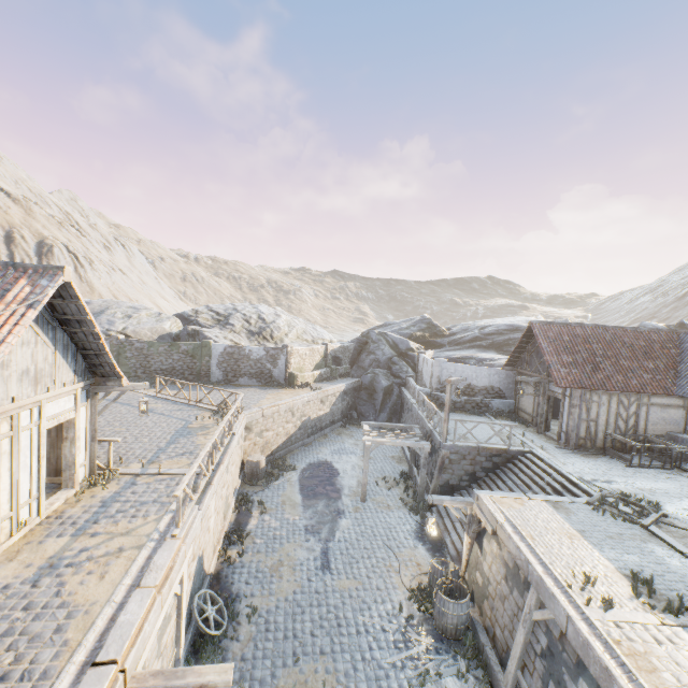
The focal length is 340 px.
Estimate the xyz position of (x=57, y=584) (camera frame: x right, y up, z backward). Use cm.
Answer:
(-540, -453, -649)

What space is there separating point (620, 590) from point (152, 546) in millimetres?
10202

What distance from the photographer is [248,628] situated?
9.47 meters

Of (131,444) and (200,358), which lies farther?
(200,358)

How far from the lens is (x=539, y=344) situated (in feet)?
58.2

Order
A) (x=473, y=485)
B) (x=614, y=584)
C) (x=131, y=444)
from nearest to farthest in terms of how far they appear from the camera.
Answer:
1. (x=614, y=584)
2. (x=131, y=444)
3. (x=473, y=485)

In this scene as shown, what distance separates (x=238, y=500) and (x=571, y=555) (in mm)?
13085

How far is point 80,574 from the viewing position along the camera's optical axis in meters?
6.76

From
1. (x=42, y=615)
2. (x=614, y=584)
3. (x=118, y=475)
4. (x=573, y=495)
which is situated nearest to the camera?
(x=42, y=615)

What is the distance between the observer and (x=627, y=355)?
57.0ft

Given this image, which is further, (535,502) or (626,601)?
(535,502)

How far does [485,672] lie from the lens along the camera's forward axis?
8461mm

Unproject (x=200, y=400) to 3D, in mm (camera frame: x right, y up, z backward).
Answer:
(-8096, -3184, -19406)

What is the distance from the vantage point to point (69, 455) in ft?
31.3

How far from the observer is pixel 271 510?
604 inches

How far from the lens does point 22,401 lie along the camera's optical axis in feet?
24.3

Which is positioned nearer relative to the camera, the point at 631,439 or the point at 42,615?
the point at 42,615

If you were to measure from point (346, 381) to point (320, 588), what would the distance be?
2042cm

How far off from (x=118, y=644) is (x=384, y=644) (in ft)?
22.9

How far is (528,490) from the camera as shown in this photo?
13.7 meters

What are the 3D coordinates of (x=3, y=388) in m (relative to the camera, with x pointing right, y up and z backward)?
(-6.90, -0.90, -6.97)

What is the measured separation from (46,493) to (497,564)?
12.7m

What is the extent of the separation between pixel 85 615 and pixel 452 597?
9.40 m
